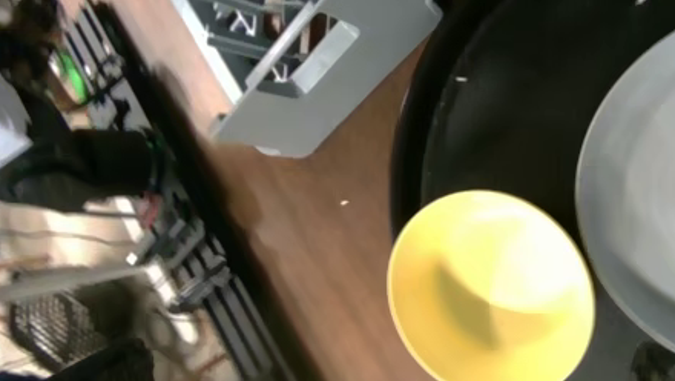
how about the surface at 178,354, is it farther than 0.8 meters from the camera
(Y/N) Y
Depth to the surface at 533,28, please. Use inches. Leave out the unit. 11.6
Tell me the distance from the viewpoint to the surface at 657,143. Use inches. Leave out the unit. 10.1
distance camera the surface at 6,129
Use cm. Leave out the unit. 34.3
